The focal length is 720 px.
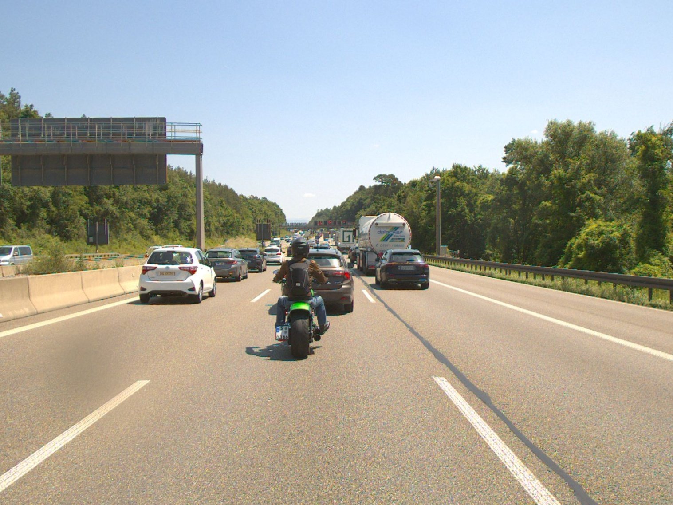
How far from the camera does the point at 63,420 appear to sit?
21.1ft

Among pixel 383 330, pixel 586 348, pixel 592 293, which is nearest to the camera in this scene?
pixel 586 348

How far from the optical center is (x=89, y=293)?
2007cm

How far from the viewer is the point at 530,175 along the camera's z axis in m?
66.4

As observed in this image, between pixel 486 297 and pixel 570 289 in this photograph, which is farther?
pixel 570 289

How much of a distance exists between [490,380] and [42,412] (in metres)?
4.93

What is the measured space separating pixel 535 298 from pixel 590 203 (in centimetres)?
3847

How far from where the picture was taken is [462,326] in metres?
14.4

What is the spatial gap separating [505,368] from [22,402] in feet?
19.3

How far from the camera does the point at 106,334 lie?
42.4 ft

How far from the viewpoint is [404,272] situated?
2665 cm

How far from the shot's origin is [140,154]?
43.7 meters

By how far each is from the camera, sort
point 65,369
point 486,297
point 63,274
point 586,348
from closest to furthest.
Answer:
point 65,369 → point 586,348 → point 63,274 → point 486,297

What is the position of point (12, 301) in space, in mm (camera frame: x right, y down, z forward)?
(-6843, 985, 15255)

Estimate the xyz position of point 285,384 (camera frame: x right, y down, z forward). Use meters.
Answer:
(-0.60, 1.46, 8.32)

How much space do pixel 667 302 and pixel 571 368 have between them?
12657 mm

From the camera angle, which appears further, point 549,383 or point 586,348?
point 586,348

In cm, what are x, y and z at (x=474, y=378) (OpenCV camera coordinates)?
(167, 145, 864)

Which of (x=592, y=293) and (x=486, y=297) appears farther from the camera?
(x=592, y=293)

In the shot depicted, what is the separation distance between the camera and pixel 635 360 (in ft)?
33.0

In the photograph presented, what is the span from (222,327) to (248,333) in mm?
1233

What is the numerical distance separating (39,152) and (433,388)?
134 feet

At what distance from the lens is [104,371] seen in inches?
355
